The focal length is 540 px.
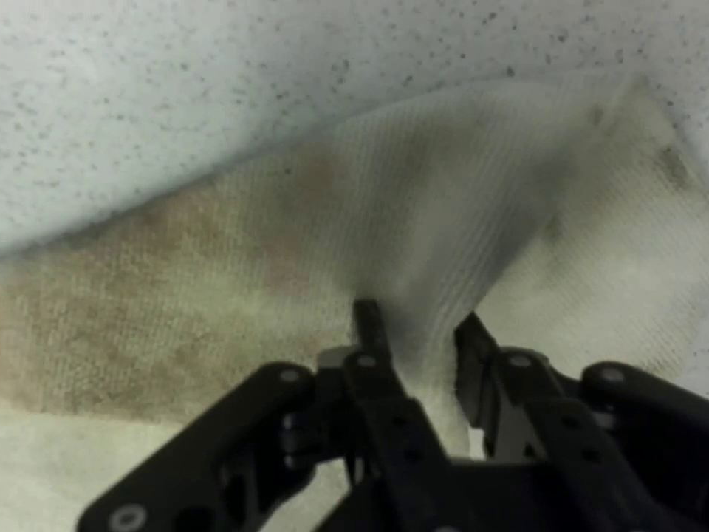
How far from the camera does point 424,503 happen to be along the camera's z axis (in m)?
0.077

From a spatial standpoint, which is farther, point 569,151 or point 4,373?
point 569,151

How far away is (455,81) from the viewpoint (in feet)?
0.534

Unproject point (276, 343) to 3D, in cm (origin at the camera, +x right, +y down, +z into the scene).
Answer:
(-2.3, 2.3, 16.0)

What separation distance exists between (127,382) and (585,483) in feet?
0.395

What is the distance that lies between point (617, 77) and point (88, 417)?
0.605ft

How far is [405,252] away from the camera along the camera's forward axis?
0.519 ft

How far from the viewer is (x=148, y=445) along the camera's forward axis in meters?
0.160

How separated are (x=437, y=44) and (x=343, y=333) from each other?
88 mm

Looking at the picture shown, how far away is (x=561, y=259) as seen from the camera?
0.561ft

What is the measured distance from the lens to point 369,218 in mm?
156

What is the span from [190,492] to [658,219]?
0.514 ft

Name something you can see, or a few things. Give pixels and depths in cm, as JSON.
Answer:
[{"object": "towel", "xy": [153, 325], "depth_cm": 15.1}]

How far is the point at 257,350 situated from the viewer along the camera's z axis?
0.523 feet

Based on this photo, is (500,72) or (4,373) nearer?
(4,373)

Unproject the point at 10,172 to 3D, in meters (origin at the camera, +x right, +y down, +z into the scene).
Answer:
(-0.091, -0.025, 0.137)

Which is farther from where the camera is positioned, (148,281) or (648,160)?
(648,160)

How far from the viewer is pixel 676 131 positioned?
0.612 ft
